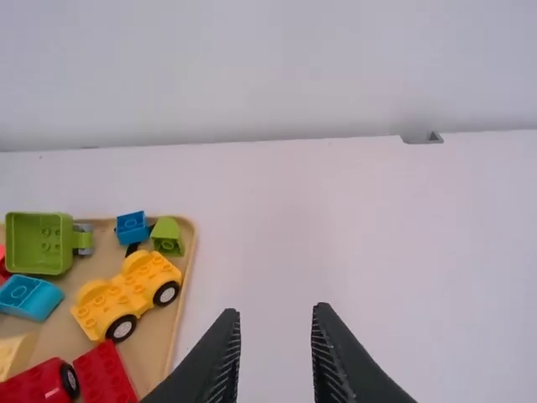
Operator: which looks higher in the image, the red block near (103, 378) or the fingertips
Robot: The fingertips are higher in the image.
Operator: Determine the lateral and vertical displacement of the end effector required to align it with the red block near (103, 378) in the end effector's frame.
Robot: Adjust 0.135 metres left and 0.161 metres down.
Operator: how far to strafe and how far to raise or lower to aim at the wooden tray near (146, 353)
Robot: You'd go 0.115 metres left and 0.172 metres down.
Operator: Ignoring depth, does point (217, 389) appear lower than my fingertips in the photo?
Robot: Yes.
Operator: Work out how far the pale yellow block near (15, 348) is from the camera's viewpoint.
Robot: Estimated at 0.281 metres.
